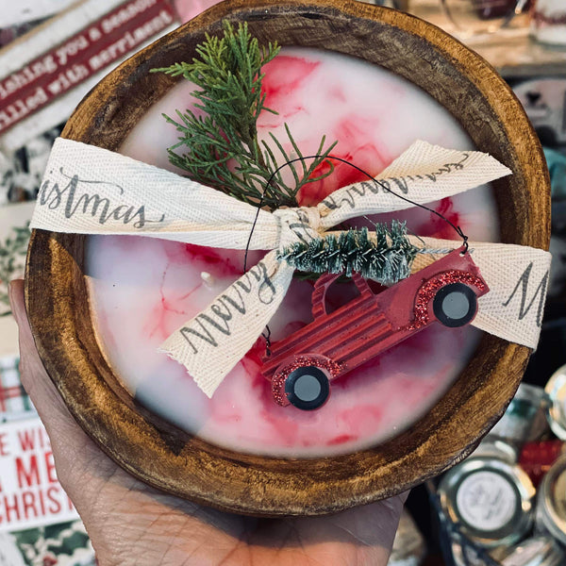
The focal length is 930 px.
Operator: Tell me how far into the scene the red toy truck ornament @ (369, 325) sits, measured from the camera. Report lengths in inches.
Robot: The distance between the lens and the red toy truck ornament @ (369, 325) is 12.8 inches.
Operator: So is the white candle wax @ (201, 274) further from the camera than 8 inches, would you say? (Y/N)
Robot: Y.
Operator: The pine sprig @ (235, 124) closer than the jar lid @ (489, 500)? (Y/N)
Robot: Y.
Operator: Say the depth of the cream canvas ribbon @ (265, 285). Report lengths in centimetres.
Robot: The cream canvas ribbon @ (265, 285) sits 32.3 centimetres from the camera.
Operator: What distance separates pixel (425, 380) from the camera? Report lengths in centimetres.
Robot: Pixel (425, 380) is at a depth of 34.5 centimetres.
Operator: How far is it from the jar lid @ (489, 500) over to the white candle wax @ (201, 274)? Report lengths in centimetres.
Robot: The straight-line distance between the jar lid @ (489, 500) and the white candle wax @ (201, 274) is 27.2 centimetres.
